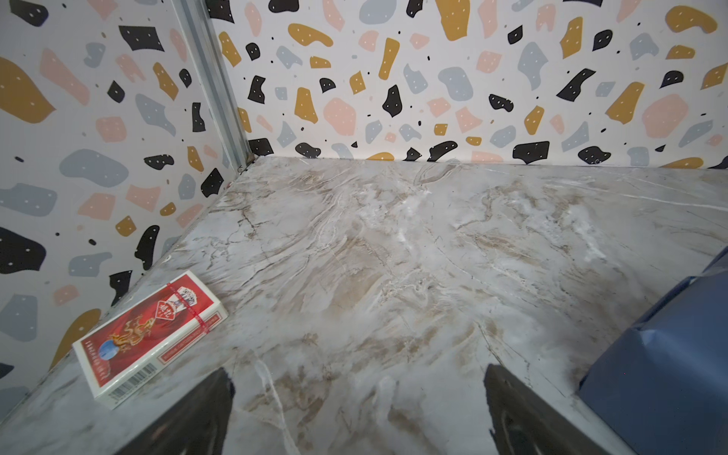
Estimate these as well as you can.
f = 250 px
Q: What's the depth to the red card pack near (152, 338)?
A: Roughly 0.192 metres from the viewpoint.
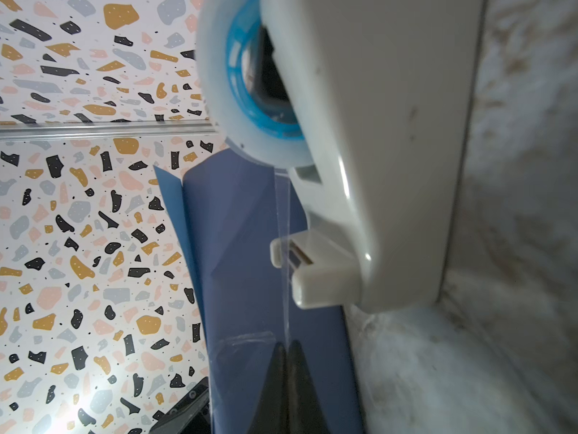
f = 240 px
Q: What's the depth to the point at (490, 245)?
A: Roughly 0.061 metres from the viewpoint.
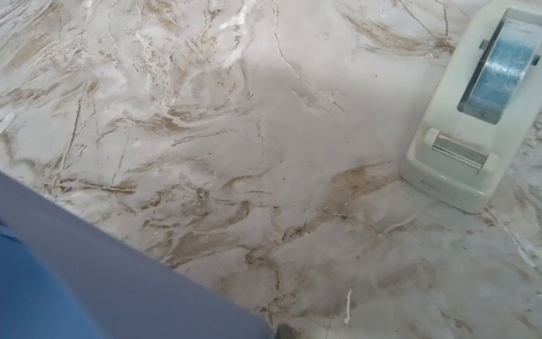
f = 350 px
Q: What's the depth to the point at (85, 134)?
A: Roughly 0.312 metres from the viewpoint.
